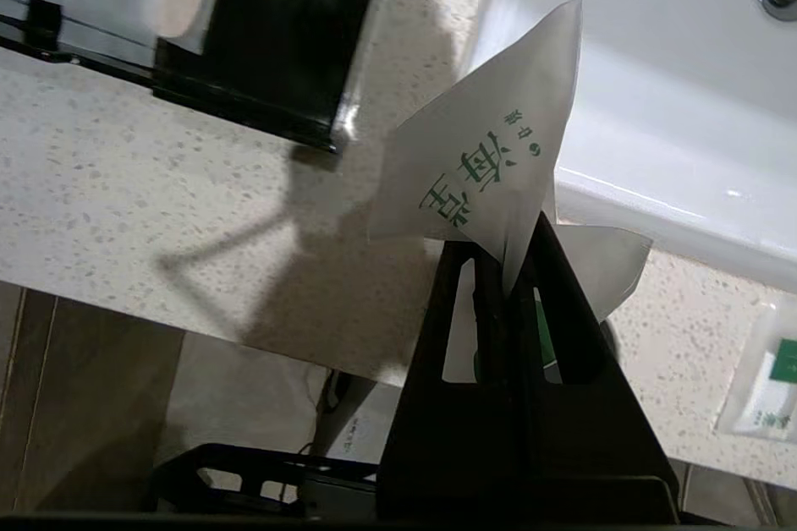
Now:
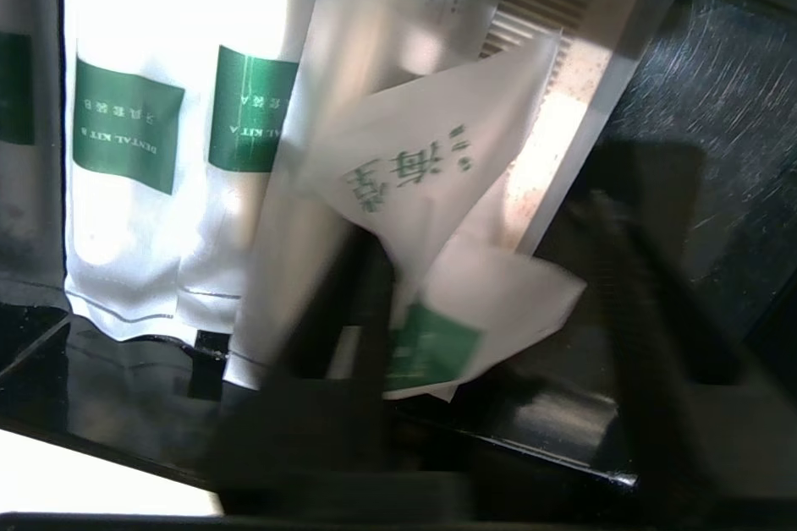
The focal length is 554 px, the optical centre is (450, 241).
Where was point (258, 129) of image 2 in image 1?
out of view
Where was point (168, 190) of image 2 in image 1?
out of view
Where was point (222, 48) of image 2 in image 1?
out of view
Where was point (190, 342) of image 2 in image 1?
[22, 16]
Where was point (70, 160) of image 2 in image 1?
out of view
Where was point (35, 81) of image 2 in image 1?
out of view
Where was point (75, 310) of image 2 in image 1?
out of view
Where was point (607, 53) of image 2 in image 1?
out of view
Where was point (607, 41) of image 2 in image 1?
out of view
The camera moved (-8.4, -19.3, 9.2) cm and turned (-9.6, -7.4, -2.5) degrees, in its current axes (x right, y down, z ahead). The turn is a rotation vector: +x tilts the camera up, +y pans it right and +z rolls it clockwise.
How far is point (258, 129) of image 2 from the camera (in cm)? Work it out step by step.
In image 1: out of view, so can't triangulate
Depth ≈ 13.0 cm
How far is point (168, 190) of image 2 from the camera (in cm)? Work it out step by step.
In image 1: out of view, so can't triangulate
Depth ≈ 14.3 cm
